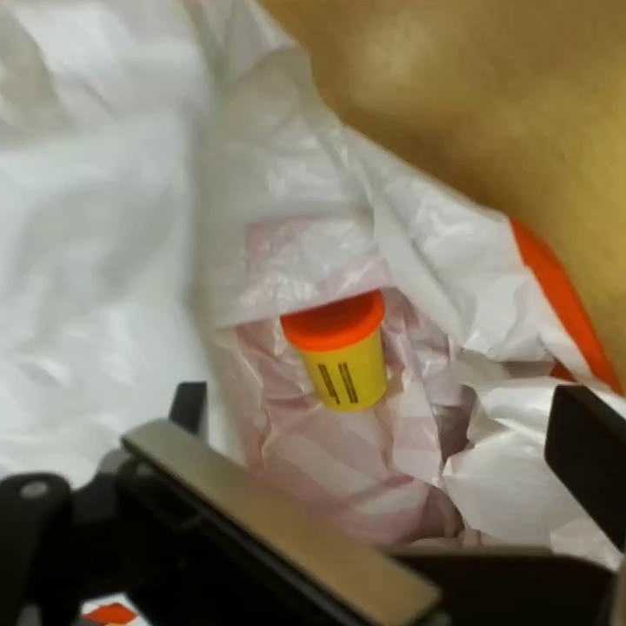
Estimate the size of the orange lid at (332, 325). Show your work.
True size ≈ 4.7 cm
Opposite edges: (287, 338), (383, 312)
Size in pixels = √((383 − 287)² + (338 − 312)²) = 99 px
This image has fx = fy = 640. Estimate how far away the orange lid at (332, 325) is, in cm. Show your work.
Distance = focal length × true size / size in pixels = 640 × 4.7 / 99 = 30.4 cm
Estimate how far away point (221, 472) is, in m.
0.104
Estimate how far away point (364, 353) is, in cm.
30.7
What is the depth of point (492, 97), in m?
0.281
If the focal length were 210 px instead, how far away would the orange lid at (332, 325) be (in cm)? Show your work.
Distance = focal length × true size / size in pixels = 210 × 4.7 / 99 = 10.0 cm
